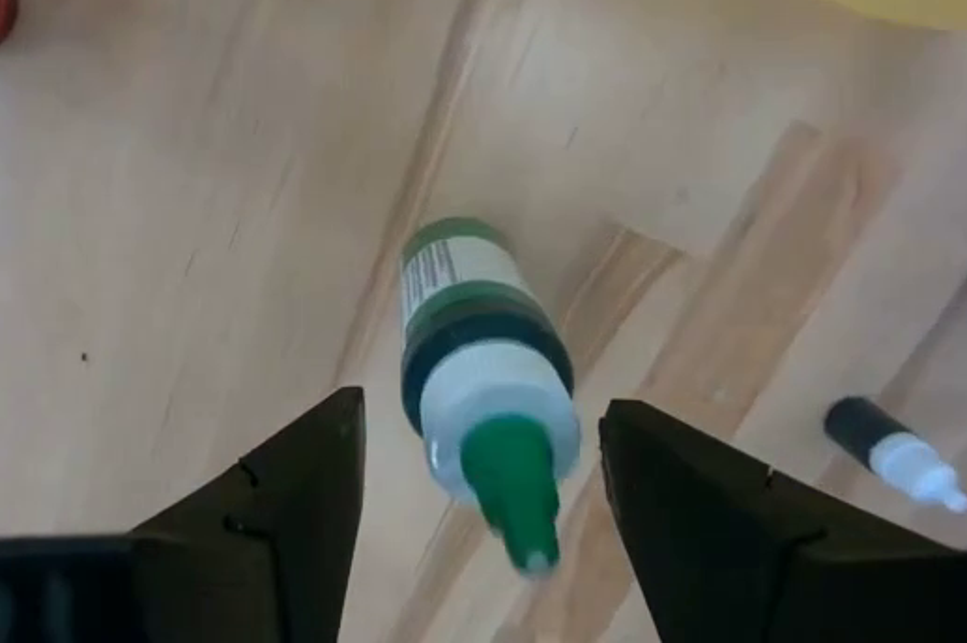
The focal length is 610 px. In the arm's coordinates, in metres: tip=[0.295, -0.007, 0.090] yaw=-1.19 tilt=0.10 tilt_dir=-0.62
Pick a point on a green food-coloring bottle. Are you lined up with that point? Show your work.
Green food-coloring bottle: pixel (474, 352)
Spot straight below the gripper: (491, 418)
Error right in the image ≈ -0.003 m
Error up in the image ≈ 0.012 m
Image right, in the arm's axes = (cos(yaw), sin(yaw)) = (cos(-1.19), sin(-1.19)) = (0.372, -0.928)
Image up, in the arm's axes = (-sin(yaw), cos(yaw)) = (0.928, 0.372)
Move = error right × image right + error up × image up = -0.003 × (0.372, -0.928) + 0.012 × (0.928, 0.372) = (0.010, 0.007) m
Target = tip + move = (0.295, -0.007) + (0.010, 0.007) = (0.305, 0.000) m
Distance to move = √(0.010² + 0.007²) = 0.012 m
Lined up (within 0.02 m)? 0.012 < 0.02, so yes
